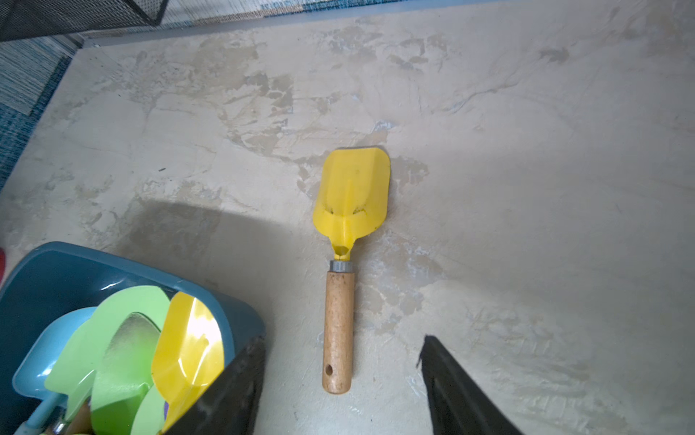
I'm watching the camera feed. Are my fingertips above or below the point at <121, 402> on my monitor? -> above
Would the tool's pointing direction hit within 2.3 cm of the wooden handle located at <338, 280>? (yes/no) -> no
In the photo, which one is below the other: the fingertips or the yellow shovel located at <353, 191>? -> the fingertips
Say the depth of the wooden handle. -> 18.3 cm
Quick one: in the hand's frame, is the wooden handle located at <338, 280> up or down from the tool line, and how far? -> down: 3.4 cm
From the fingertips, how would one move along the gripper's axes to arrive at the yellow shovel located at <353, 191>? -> right: 0.7 cm, then up: 1.3 cm, then forward: 13.2 cm
